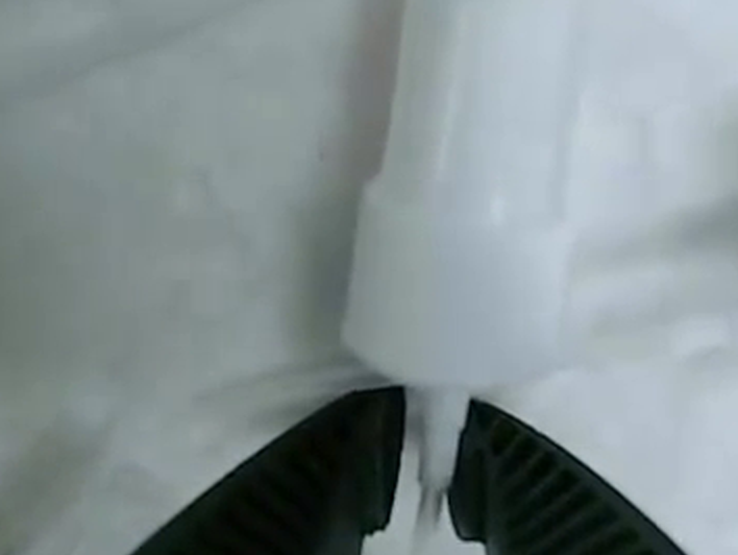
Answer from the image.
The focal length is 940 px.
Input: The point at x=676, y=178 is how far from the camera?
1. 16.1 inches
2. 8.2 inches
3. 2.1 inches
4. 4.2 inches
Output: 4. 4.2 inches
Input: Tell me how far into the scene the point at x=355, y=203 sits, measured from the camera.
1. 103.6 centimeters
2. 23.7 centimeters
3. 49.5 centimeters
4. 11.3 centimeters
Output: 4. 11.3 centimeters
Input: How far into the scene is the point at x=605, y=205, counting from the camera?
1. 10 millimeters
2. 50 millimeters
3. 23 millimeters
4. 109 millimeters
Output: 4. 109 millimeters
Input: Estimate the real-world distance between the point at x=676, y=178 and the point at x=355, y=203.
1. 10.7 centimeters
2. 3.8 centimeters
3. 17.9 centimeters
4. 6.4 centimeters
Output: 2. 3.8 centimeters
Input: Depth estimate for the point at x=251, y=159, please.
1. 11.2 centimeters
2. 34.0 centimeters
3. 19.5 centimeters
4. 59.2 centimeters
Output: 1. 11.2 centimeters
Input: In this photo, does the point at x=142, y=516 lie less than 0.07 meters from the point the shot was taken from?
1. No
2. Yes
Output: 1. No
